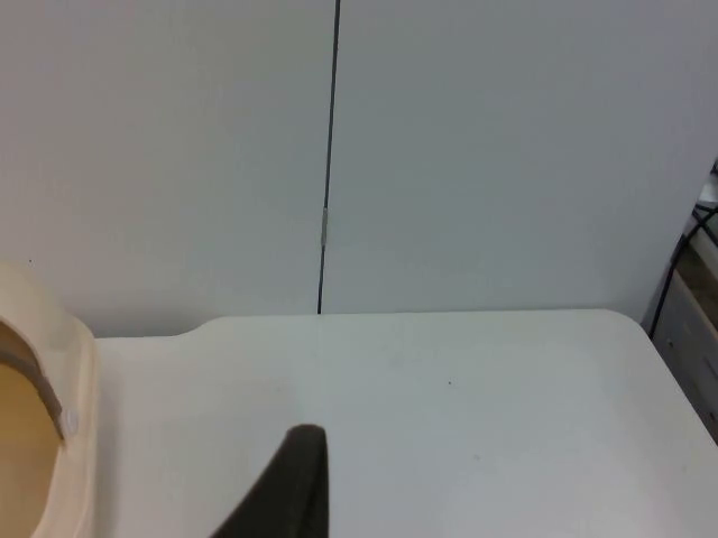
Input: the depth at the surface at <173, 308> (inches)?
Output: roughly 29.2 inches
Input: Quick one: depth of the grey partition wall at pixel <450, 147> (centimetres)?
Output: roughly 64.6 centimetres
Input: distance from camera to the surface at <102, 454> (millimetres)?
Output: roughly 600 millimetres
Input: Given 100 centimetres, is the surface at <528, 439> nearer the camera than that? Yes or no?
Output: yes
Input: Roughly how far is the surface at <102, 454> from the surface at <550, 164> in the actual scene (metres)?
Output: roughly 0.495 metres
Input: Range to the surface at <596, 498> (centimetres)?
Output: roughly 60.5 centimetres
